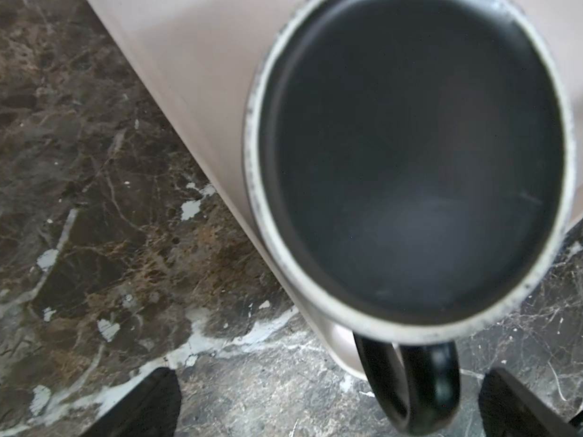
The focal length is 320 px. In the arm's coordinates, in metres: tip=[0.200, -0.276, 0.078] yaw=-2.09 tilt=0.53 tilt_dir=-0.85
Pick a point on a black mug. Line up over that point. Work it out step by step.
Black mug: pixel (409, 159)
Going straight down, the gripper lands at: (300, 318)
Offset right in the image ~ 0.014 m
Offset up in the image ~ 0.061 m
Image right, in the arm's axes = (cos(yaw), sin(yaw)) = (cos(-2.09), sin(-2.09)) = (-0.496, -0.868)
Image up, in the arm's axes = (-sin(yaw), cos(yaw)) = (0.868, -0.496)
Move = offset right * image right + offset up * image up = 0.014 * (-0.496, -0.868) + 0.061 * (0.868, -0.496) = (0.046, -0.042) m
Goal = tip + move = (0.200, -0.276) + (0.046, -0.042) = (0.246, -0.318) m
Length of the move = sqrt(0.046**2 + (-0.042)**2) = 0.062 m
Lined up to begin with (within 0.02 m)? 0.062 >= 0.02, so no
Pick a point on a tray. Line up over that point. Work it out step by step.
Tray: pixel (183, 22)
Going straight down, the gripper lands at: (300, 318)
Offset right in the image ~ -0.055 m
Offset up in the image ~ 0.135 m
Image right, in the arm's axes = (cos(yaw), sin(yaw)) = (cos(-2.09), sin(-2.09)) = (-0.496, -0.868)
Image up, in the arm's axes = (-sin(yaw), cos(yaw)) = (0.868, -0.496)
Move = offset right * image right + offset up * image up = -0.055 * (-0.496, -0.868) + 0.135 * (0.868, -0.496) = (0.144, -0.019) m
Goal = tip + move = (0.200, -0.276) + (0.144, -0.019) = (0.344, -0.295) m
Length of the move = sqrt(0.144**2 + (-0.019)**2) = 0.145 m
Lined up to begin with (within 0.02 m)? 0.145 >= 0.02, so no
